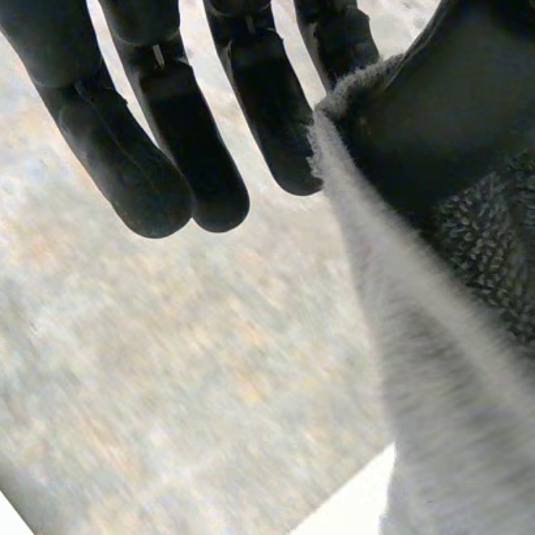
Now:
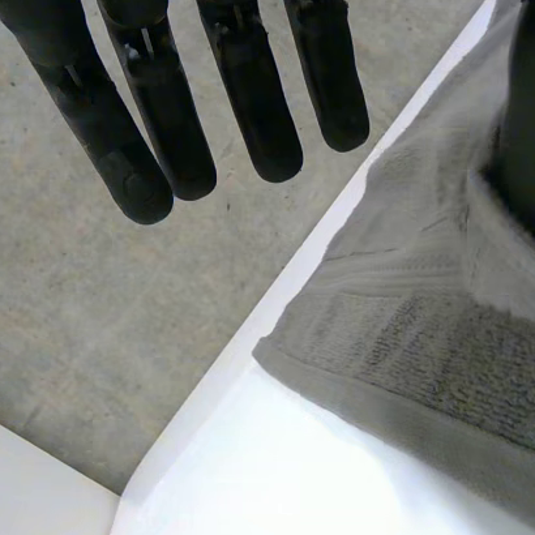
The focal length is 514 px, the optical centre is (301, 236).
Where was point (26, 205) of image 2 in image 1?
[145, 312]
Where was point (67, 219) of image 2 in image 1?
[180, 336]
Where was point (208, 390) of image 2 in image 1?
out of view
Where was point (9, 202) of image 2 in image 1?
[130, 305]
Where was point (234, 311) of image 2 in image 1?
[327, 480]
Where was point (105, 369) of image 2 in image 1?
[171, 512]
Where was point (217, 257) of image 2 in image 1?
[323, 415]
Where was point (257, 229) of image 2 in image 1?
[374, 394]
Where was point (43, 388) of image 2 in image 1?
[102, 515]
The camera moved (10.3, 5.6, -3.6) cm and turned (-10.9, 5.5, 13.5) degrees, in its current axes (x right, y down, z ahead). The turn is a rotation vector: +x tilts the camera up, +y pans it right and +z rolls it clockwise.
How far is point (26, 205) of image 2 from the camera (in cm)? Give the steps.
Match in image 1: (145, 312)
Lens distortion: small
Without the rotation = (145, 312) rotated by (10.9, -5.5, -13.5) degrees = (104, 256)
Parallax in x = 104 − 26 = 78 px
Pixels from centre = 104 − 301 = -197 px
Depth = (focal length × move right − pixels from centre × move ahead) ÷ parallax = (514 × 10.3 − (-197) × (-3.6)) ÷ 78 = (5294.2 − 709.2) ÷ 78 = 4585 ÷ 78 = 58.8 cm
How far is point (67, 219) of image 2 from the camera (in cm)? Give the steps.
Match in image 1: (180, 336)
Lens distortion: small
Without the rotation = (180, 336) rotated by (10.9, -5.5, -13.5) degrees = (146, 270)
Parallax in x = 146 − 67 = 79 px
Pixels from centre = 146 − 301 = -155 px
Depth = (focal length × move right − pixels from centre × move ahead) ÷ parallax = (514 × 10.3 − (-155) × (-3.6)) ÷ 79 = (5294.2 − 558) ÷ 79 = 4736.2 ÷ 79 = 60.0 cm
